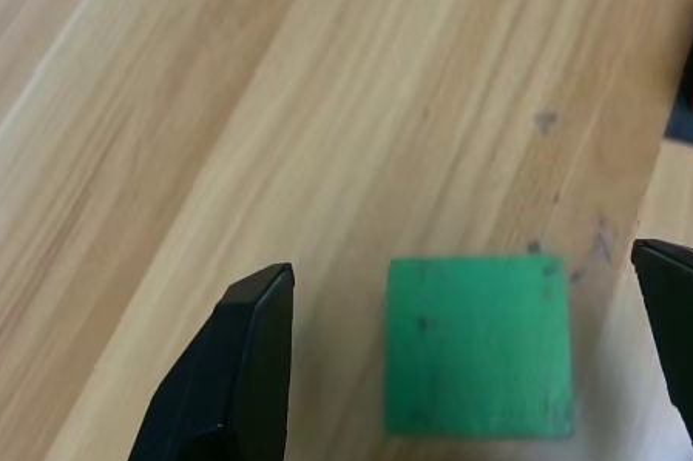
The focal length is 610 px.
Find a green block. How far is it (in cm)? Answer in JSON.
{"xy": [477, 326], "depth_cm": 13.5}
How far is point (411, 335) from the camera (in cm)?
13.7
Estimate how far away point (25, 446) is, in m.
0.185
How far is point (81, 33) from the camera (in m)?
0.239
